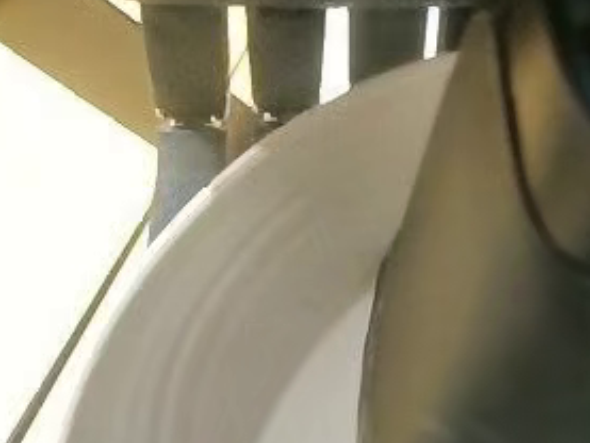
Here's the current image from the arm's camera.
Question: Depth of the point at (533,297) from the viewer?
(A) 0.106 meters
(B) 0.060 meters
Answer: B

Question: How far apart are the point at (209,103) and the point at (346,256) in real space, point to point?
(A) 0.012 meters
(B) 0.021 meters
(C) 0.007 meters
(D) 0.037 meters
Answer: D

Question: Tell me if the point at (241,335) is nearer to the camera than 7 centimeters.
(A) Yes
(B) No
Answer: B

